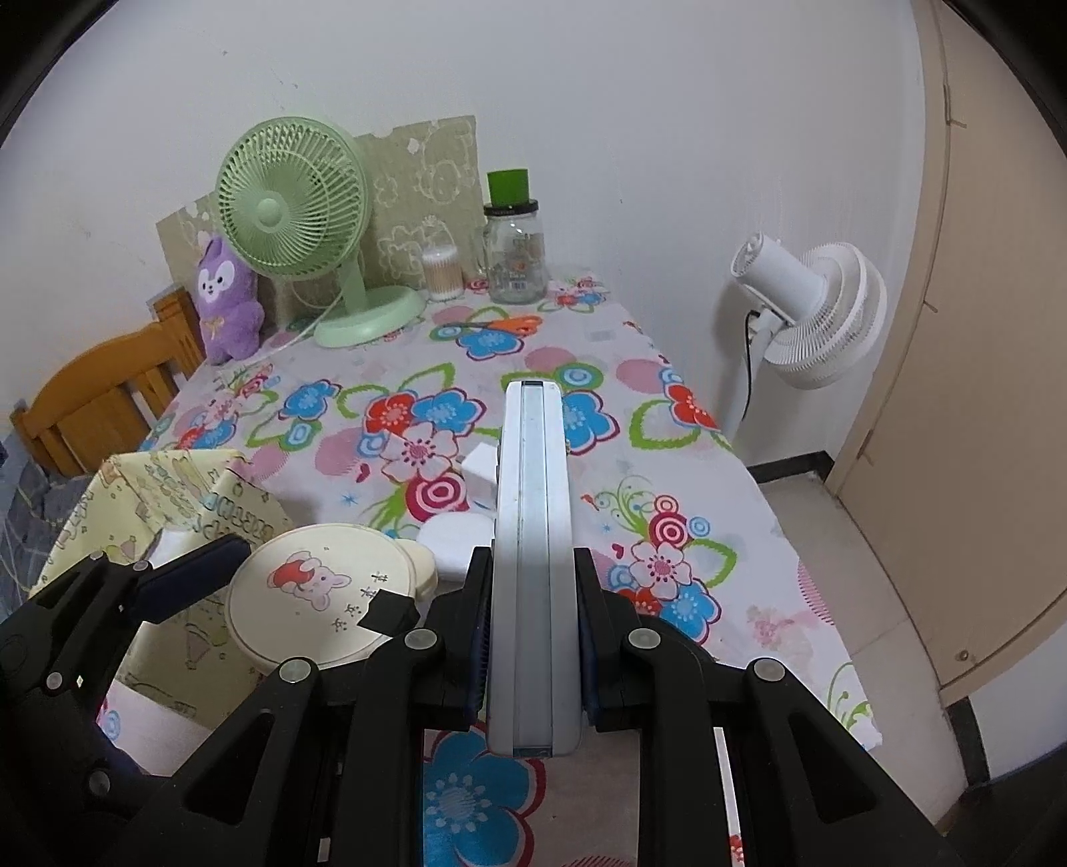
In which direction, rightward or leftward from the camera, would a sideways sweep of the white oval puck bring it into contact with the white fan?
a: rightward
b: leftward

a

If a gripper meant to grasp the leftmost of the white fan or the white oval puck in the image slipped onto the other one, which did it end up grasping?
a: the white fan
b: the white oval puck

a

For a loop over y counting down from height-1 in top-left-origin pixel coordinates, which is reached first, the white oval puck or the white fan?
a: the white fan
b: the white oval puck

b

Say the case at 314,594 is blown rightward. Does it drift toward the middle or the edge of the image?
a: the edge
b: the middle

b

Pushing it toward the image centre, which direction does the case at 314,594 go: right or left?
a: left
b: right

b

